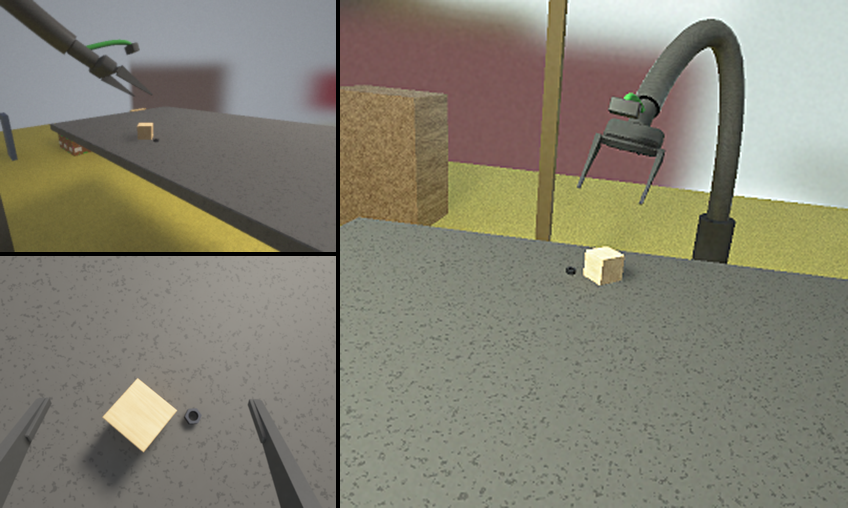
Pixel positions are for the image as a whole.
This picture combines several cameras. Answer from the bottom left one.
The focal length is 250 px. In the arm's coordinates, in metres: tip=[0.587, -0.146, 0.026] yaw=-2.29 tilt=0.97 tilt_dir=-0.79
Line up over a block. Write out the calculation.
Block: pixel (139, 414)
Where the gripper would land, going straight down: (146, 422)
Gap right in the image ≈ -0.006 m
Gap up in the image ≈ 0.007 m
Image right, in the arm's axes = (cos(yaw), sin(yaw)) = (cos(-2.29), sin(-2.29)) = (-0.659, -0.752)
Image up, in the arm's axes = (-sin(yaw), cos(yaw)) = (0.752, -0.659)
Move = gap right × image right + gap up × image up = -0.006 × (-0.659, -0.752) + 0.007 × (0.752, -0.659) = (0.009, 0.000) m
Target = tip + move = (0.587, -0.146) + (0.009, 0.000) = (0.596, -0.146) m
Length of the move = √(0.009² + 0.000²) = 0.009 m
Lined up already (within 0.02 m)? 0.009 < 0.02, so yes
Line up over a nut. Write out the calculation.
Nut: pixel (196, 412)
Where the gripper would land, going straight down: (146, 422)
Gap right in the image ≈ 0.054 m
Gap up in the image ≈ 0.016 m
Image right, in the arm's axes = (cos(yaw), sin(yaw)) = (cos(-2.29), sin(-2.29)) = (-0.659, -0.752)
Image up, in the arm's axes = (-sin(yaw), cos(yaw)) = (0.752, -0.659)
Move = gap right × image right + gap up × image up = 0.054 × (-0.659, -0.752) + 0.016 × (0.752, -0.659) = (-0.024, -0.051) m
Target = tip + move = (0.587, -0.146) + (-0.024, -0.051) = (0.563, -0.197) m
Length of the move = √((-0.024)² + (-0.051)²) = 0.056 m
Lined up already (within 0.02 m)? 0.056 ≥ 0.02, so no
